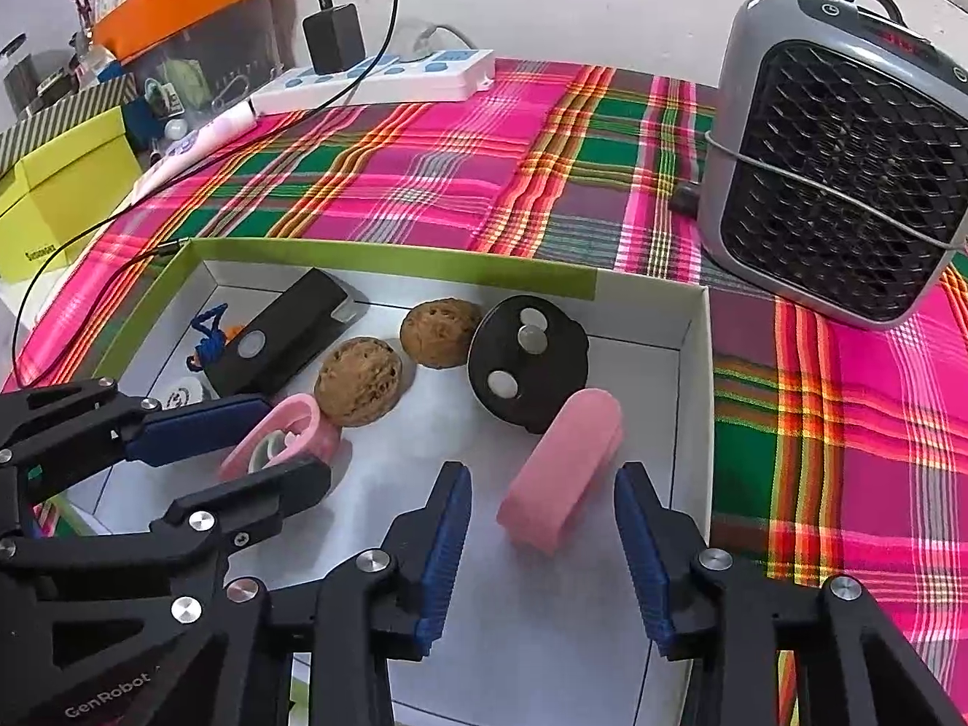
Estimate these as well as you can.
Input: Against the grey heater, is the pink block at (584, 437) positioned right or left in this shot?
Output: left
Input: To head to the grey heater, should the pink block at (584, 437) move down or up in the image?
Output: up
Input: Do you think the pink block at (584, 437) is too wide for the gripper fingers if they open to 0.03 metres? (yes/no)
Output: no
